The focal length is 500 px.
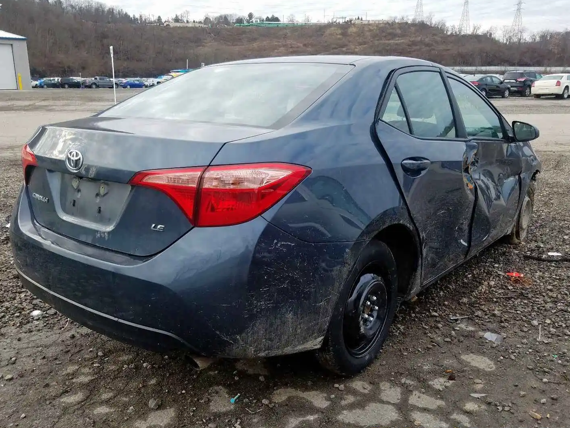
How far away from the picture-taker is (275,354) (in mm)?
2160

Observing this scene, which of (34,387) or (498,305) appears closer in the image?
(34,387)

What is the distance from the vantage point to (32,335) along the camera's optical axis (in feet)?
10.1

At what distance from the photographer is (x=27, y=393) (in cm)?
251

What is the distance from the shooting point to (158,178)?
1.98 m

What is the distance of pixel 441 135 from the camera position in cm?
310

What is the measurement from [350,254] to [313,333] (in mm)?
387

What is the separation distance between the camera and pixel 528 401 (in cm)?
245

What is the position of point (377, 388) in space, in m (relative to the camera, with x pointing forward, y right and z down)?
(2.56, 0.47, 0.89)

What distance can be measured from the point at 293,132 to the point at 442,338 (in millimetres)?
1716

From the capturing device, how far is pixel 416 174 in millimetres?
2700

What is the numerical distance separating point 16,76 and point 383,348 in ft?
183

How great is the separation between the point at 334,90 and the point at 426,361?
1.58 meters

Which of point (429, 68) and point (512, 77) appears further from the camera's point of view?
point (512, 77)

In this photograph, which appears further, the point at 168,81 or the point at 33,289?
the point at 168,81

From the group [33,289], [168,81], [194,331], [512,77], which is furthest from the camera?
[512,77]

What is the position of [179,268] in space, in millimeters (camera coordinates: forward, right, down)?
(1924, -405, 207)

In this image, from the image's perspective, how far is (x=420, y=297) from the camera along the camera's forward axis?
3.67 metres

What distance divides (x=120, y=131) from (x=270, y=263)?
897 millimetres

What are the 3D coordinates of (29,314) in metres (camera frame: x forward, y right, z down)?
(3.32, -1.69, 0.67)

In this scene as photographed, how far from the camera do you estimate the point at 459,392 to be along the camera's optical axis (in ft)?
8.28

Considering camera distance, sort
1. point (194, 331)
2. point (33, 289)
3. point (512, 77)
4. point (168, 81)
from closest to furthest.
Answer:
point (194, 331), point (33, 289), point (168, 81), point (512, 77)

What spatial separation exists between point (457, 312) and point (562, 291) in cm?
92
